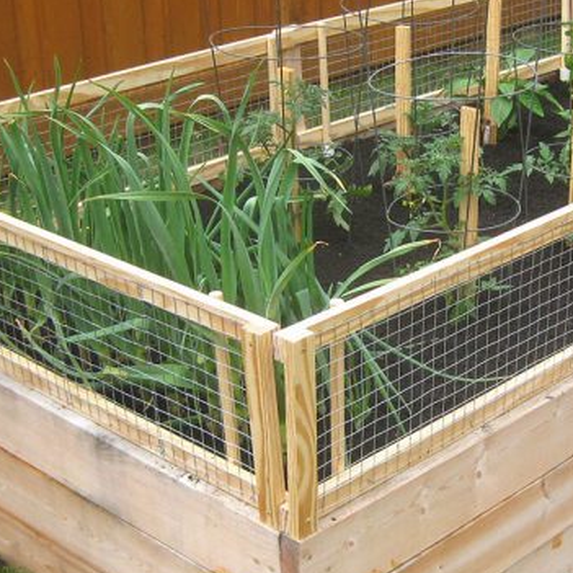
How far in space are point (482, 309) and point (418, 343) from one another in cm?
27

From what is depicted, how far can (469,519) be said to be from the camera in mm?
2878

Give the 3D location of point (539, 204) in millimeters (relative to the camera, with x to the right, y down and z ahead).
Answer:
(764, -246, 4299)

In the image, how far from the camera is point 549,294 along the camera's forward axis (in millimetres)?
3501

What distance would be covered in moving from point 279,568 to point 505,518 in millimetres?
635

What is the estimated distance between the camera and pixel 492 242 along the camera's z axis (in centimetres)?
279

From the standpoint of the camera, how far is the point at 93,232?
3.19 m

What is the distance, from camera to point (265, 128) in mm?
3931

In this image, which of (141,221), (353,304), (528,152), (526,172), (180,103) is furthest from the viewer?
(180,103)

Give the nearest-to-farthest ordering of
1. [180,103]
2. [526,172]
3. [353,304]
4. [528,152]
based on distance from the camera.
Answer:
[353,304] → [526,172] → [528,152] → [180,103]

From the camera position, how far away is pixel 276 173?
307 centimetres

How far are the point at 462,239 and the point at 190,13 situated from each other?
8.85 feet

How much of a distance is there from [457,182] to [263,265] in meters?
1.21

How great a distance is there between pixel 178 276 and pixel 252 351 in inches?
24.3

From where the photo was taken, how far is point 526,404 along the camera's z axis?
2.99m

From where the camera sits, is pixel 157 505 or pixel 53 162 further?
pixel 53 162

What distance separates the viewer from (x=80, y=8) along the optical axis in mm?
5725

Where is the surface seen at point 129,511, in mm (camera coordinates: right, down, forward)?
(-319, 458, 2855)

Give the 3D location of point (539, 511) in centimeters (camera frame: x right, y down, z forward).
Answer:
(55, 49, 306)

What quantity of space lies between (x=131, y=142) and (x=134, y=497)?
3.01ft

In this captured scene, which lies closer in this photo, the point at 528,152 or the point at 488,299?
the point at 488,299

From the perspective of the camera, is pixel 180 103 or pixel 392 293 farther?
pixel 180 103

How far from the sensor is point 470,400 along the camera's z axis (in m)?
2.90
